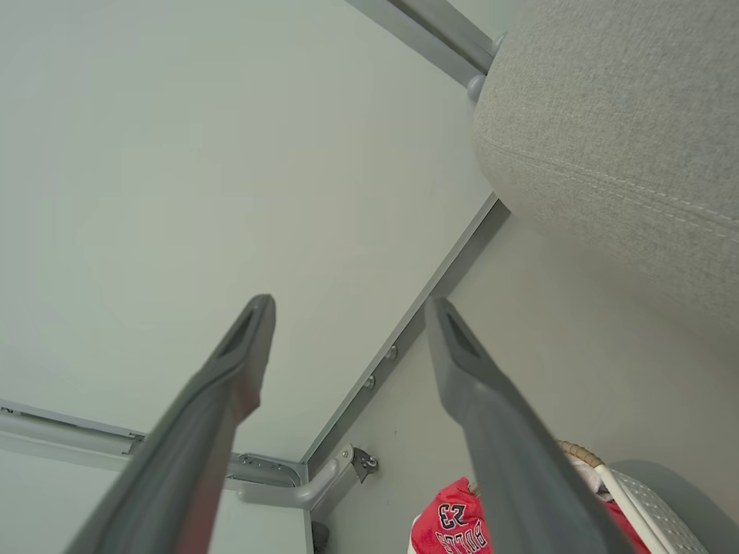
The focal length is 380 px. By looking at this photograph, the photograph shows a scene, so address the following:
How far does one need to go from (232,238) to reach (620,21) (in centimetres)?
62.4

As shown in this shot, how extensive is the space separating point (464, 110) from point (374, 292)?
0.384 meters

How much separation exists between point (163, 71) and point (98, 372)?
63.6 centimetres

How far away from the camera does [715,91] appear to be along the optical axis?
183 mm

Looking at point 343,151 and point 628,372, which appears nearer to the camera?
point 628,372

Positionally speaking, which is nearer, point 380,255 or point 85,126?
point 85,126

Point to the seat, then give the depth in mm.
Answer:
[653,138], 211 mm

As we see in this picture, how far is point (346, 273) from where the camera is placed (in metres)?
0.789

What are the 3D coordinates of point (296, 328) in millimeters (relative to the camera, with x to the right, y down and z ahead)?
(-162, 114, 826)

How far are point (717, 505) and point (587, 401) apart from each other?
180mm

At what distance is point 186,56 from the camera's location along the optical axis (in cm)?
56.1

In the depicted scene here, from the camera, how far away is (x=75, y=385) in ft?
2.522

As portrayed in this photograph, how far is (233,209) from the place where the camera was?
26.80 inches

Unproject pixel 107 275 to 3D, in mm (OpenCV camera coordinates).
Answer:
(-501, -4, 677)

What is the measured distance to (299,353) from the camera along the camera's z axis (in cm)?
86.0

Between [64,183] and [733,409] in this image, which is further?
[64,183]

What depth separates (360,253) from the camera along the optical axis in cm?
77.5

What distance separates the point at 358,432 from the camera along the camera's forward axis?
1010 mm
